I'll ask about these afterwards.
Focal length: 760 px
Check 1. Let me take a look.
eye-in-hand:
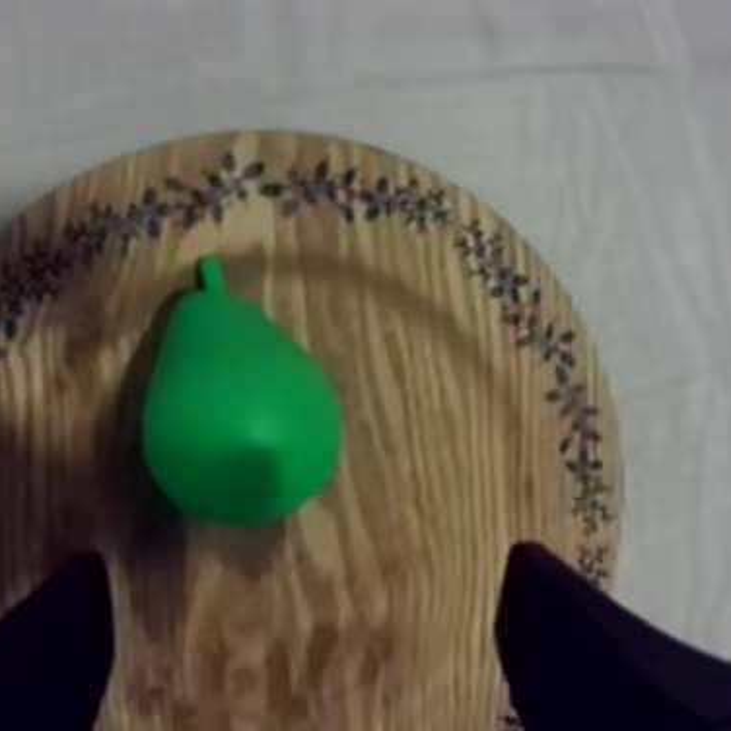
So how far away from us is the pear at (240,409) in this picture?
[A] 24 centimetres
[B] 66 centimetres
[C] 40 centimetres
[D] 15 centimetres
A
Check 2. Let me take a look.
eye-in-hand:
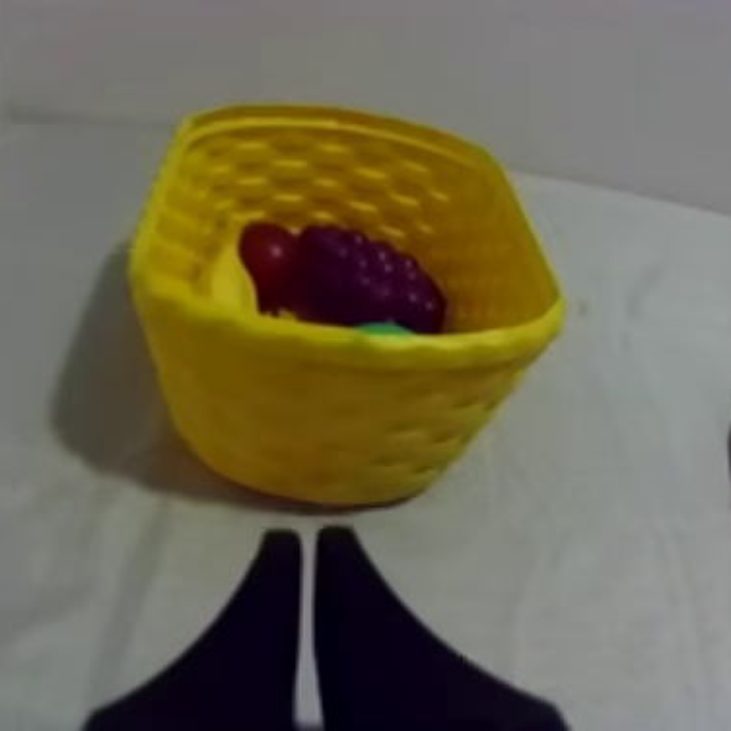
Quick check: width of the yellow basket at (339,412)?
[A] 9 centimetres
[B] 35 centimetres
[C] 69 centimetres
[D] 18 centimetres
D
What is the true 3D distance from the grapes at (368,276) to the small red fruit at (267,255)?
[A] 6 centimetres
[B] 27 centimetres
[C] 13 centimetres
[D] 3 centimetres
A
